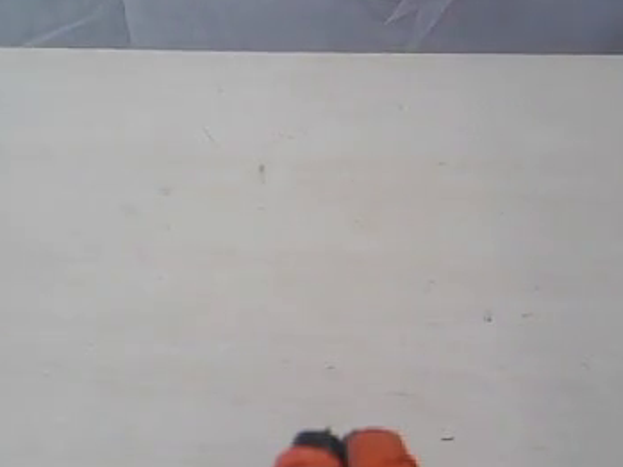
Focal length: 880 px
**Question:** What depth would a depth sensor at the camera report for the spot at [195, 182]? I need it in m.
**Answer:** 0.523m or so.

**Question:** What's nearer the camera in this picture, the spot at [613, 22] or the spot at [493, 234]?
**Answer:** Going with the spot at [493, 234].

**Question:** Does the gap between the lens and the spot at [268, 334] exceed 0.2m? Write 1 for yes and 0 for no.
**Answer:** 1

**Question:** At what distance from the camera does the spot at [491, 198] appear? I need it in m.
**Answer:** I'd estimate 0.496m.

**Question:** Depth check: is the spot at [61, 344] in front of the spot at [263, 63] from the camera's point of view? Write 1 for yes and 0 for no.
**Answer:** 1

